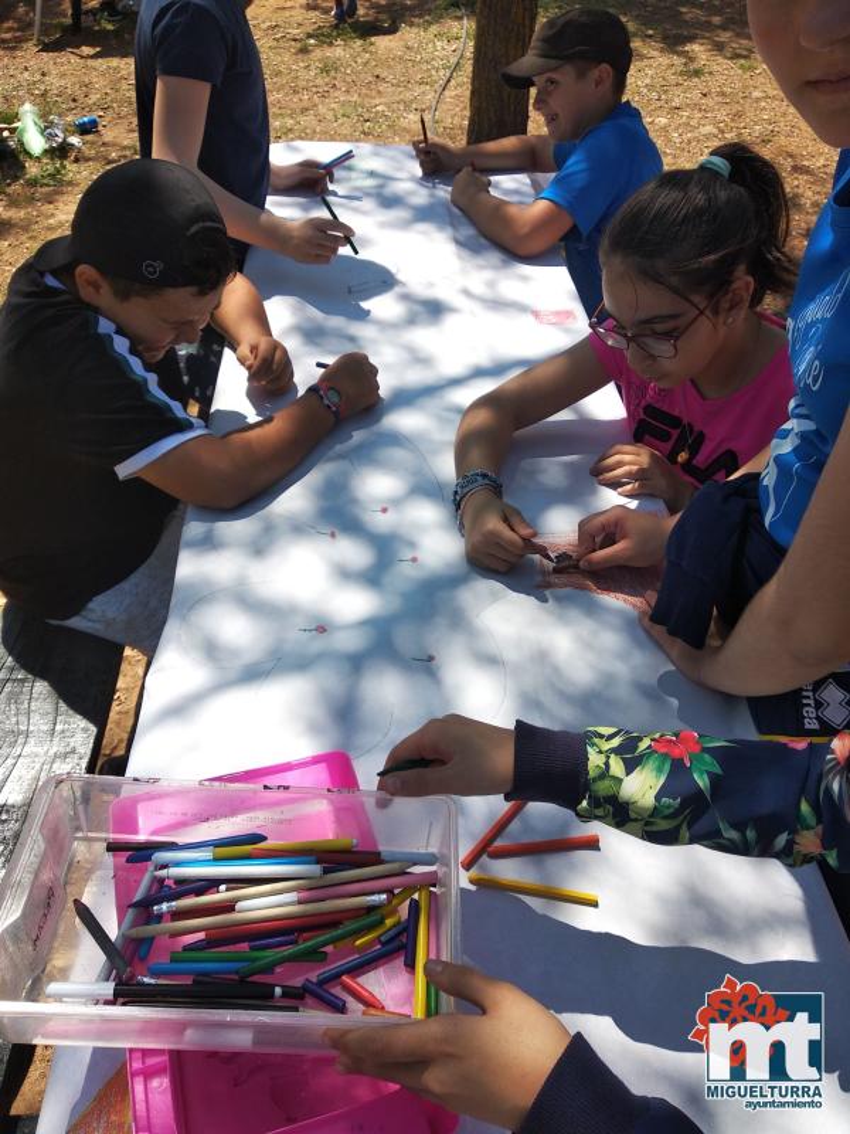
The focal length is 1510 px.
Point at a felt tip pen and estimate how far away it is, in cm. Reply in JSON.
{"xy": [169, 990], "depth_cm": 95.1}
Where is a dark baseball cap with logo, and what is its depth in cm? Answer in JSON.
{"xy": [139, 224], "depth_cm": 136.6}
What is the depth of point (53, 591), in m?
1.541
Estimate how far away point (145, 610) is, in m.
1.567
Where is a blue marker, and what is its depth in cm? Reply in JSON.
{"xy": [203, 842], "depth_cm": 106.0}
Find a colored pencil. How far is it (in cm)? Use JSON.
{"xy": [250, 917], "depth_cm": 101.1}
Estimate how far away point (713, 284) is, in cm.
138.9
